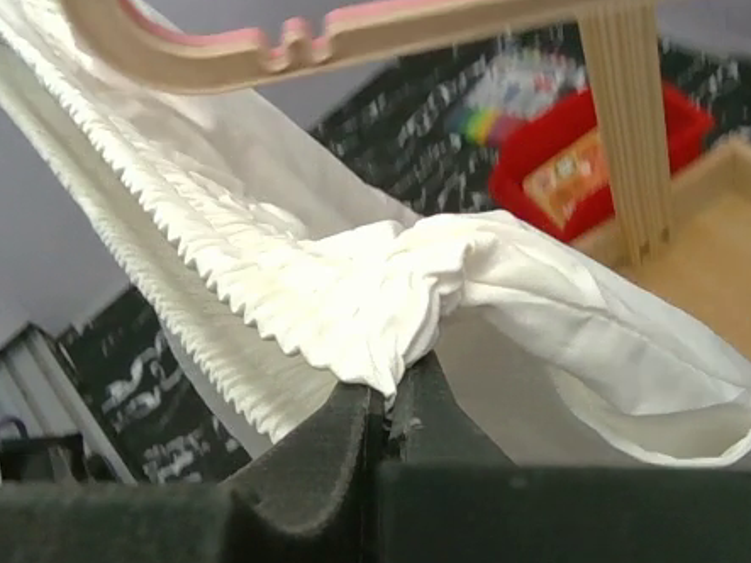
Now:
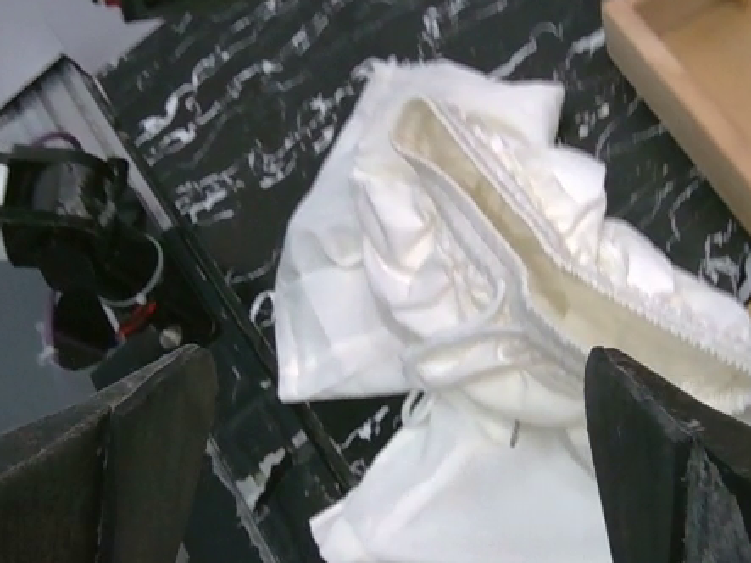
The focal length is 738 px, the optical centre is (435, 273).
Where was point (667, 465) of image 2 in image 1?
on the gripper
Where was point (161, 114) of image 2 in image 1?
[127, 379]
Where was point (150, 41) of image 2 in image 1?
[114, 308]
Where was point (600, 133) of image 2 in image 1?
hidden
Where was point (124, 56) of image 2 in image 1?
[90, 323]
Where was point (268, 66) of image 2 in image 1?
hidden
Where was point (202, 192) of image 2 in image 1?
[169, 456]
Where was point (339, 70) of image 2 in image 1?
hidden
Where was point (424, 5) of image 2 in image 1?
hidden
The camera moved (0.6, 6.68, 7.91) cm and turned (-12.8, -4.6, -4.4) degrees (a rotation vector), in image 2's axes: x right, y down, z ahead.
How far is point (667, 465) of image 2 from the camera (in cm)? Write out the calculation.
Match in image 1: it moves with the camera, so can't triangulate
Depth ≈ 9.8 cm
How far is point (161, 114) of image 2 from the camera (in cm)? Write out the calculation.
Match in image 1: (127, 379)
Lens distortion: small
Corrected for the turn = (127, 379) rotated by (12.8, 4.6, 4.4) degrees = (195, 192)
Disparity in y = 192 - 114 = 78 px
Pixels from centre = 192 - 273 = -81 px
Depth = (focal length × move down - pixels from centre × move ahead) / disparity = (738 × 6.68 - (-81) × 7.91) / 78 = (4929.84 - (-640.71)) / 78 = 5570.55 / 78 = 71.4 cm
